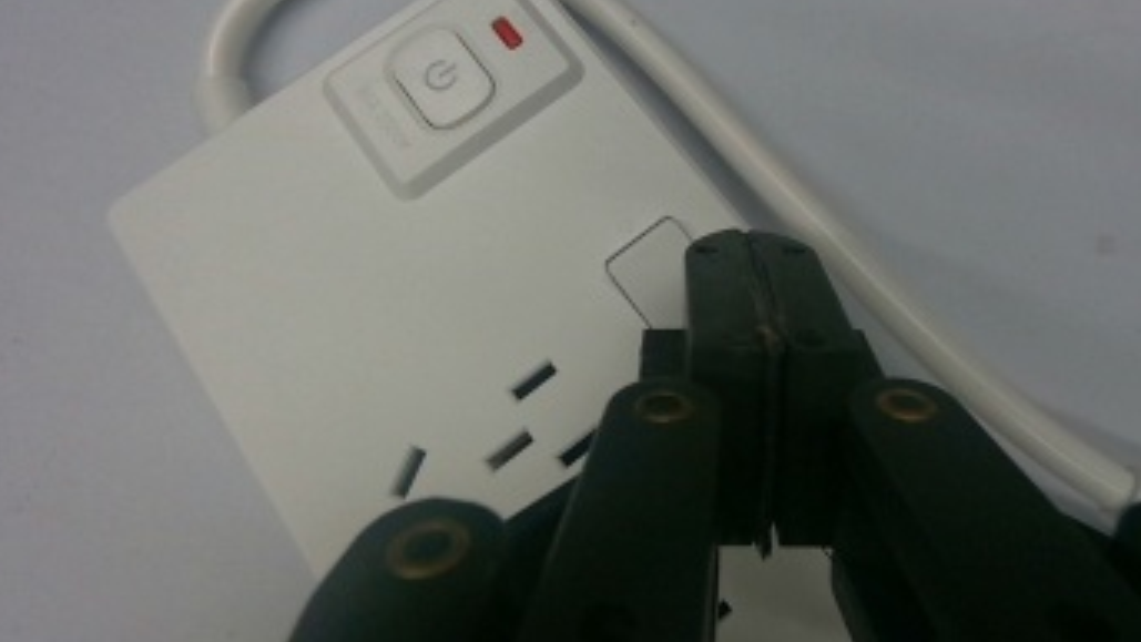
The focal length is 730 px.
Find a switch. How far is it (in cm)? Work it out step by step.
Location: (440, 74)
Edge pixels: (413, 98), (472, 54)
Size in pixels = √((472 - 413)² + (98 - 54)²) = 74 px
Actual size ≈ 1.2 cm
Depth = focal length · actual size / size in pixels = 730 · 1.2 / 74 = 11.8 cm
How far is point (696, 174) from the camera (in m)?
0.120
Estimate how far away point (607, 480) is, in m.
0.063
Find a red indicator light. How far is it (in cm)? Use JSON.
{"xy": [507, 34], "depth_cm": 12.6}
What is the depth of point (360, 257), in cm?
11.8
